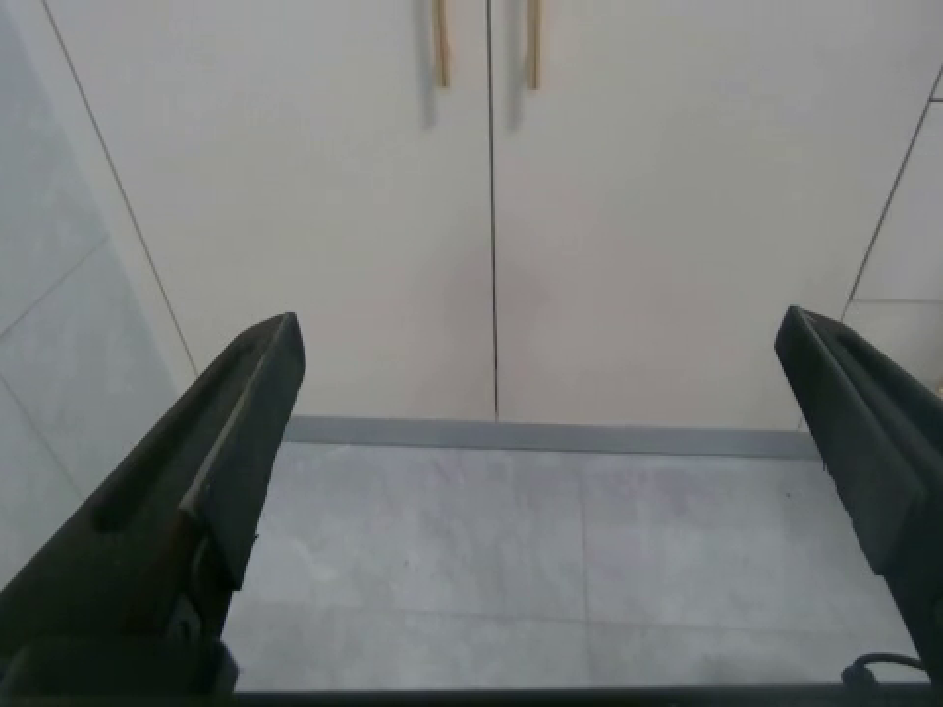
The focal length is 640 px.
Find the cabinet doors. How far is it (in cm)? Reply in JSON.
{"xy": [696, 197], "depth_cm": 69.3}
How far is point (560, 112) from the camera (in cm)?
64.0
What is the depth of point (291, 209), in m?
0.72
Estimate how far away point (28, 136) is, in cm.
61.2
